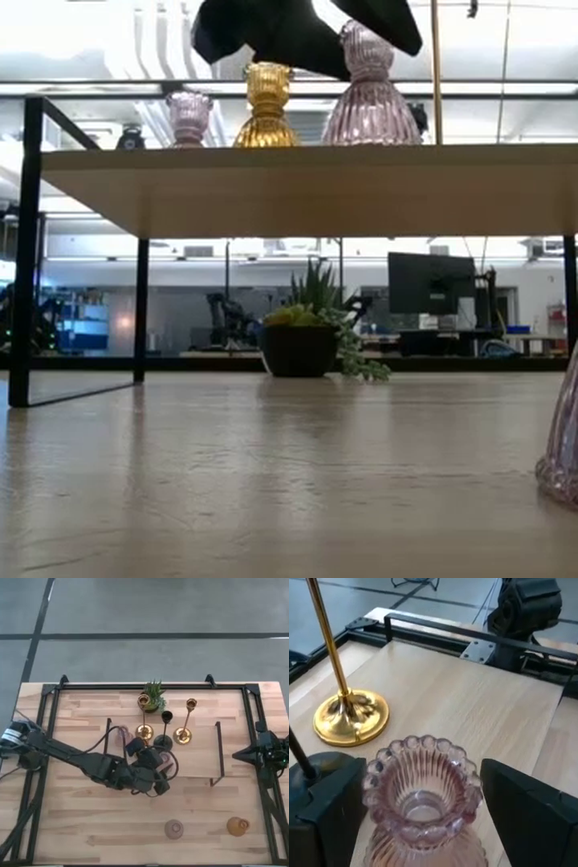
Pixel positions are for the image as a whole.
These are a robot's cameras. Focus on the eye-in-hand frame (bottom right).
Prompt: How does the arm need to move the fingertips, in the gripper frame, to reach the pink holder located at (421, 794)?
Response: Left 2 millimeters / down 8 millimeters / back 6 millimeters.

